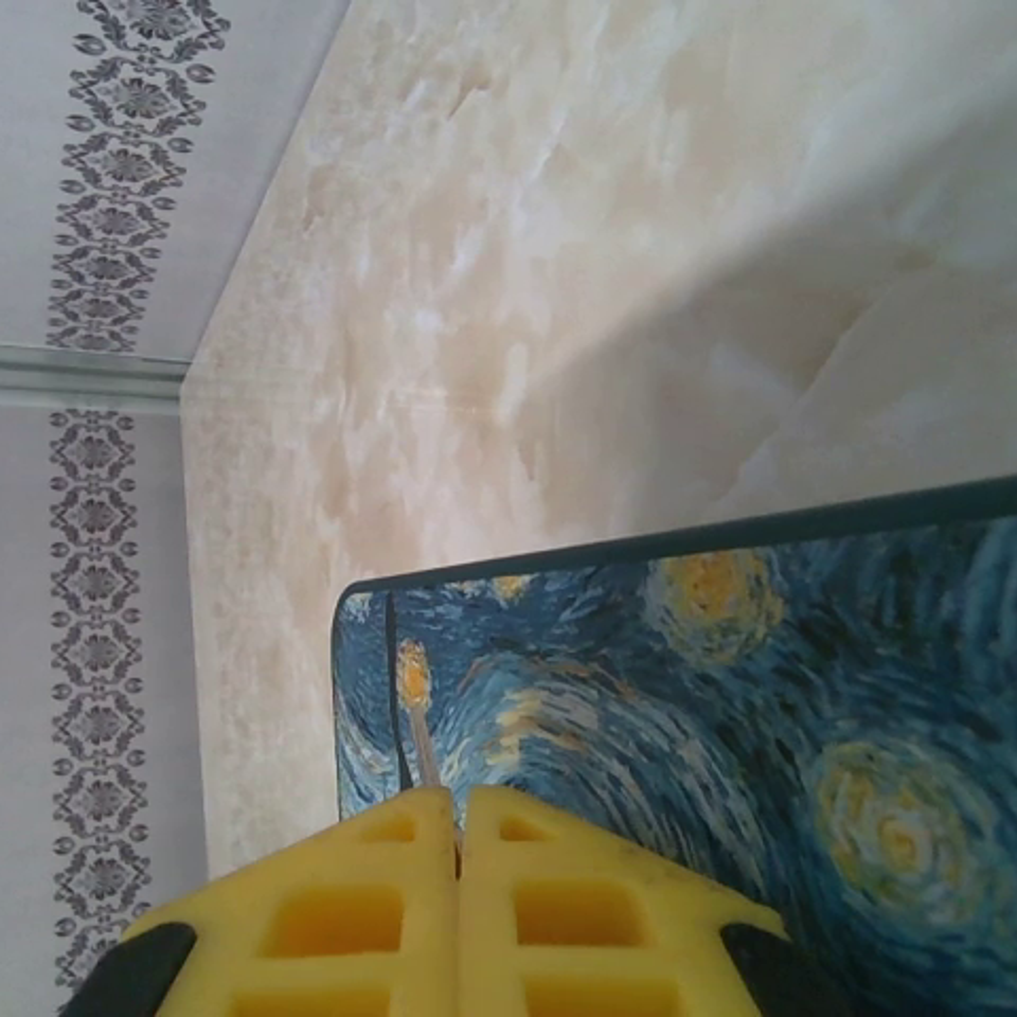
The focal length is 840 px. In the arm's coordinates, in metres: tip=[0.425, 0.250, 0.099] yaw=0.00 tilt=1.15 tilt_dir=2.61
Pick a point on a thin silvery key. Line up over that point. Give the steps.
Thin silvery key: at (418, 732)
Spot straight below the gripper: (579, 811)
Error right in the picture ≈ -0.037 m
Error up in the picture ≈ 0.003 m
Picture right, in the arm's axes = (cos(yaw), sin(yaw)) = (cos(0.00), sin(0.00)) = (1.000, 0.000)
Picture up, in the arm's axes = (-sin(yaw), cos(yaw)) = (0.000, 1.000)
Move = error right × picture right + error up × picture up = -0.037 × (1.000, 0.000) + 0.003 × (0.000, 1.000) = (-0.037, 0.003) m
Goal = tip + move = (0.425, 0.250) + (-0.037, 0.003) = (0.388, 0.253) m
Length of the move = √((-0.037)² + 0.003²) = 0.037 m
Lined up before moving (within 0.02 m)? 0.037 ≥ 0.02, so no
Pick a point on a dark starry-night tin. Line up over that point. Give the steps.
Dark starry-night tin: at (797, 700)
Spot straight below the gripper: (579, 811)
Error right in the picture ≈ 0.031 m
Error up in the picture ≈ 0.018 m
Picture right, in the arm's axes = (cos(yaw), sin(yaw)) = (cos(0.00), sin(0.00)) = (1.000, 0.000)
Picture up, in the arm's axes = (-sin(yaw), cos(yaw)) = (0.000, 1.000)
Move = error right × picture right + error up × picture up = 0.031 × (1.000, 0.000) + 0.018 × (0.000, 1.000) = (0.031, 0.018) m
Goal = tip + move = (0.425, 0.250) + (0.031, 0.018) = (0.456, 0.268) m
Length of the move = √(0.031² + 0.018²) = 0.036 m
Lined up before moving (within 0.02 m)? 0.036 ≥ 0.02, so no
